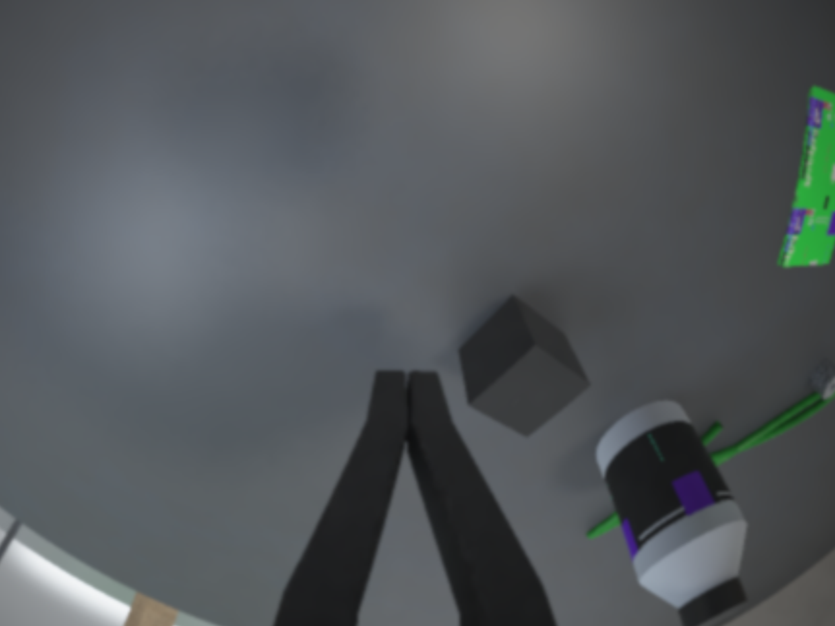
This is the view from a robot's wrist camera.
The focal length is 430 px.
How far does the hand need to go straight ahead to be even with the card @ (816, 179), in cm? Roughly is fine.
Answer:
Around 4 centimeters
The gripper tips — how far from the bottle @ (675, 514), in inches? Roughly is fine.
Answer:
Around 5 inches
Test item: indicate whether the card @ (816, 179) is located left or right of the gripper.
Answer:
Right
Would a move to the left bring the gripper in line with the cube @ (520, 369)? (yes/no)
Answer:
No
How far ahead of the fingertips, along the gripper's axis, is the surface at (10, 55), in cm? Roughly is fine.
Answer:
Around 6 centimeters
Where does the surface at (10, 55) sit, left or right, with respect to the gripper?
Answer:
Left
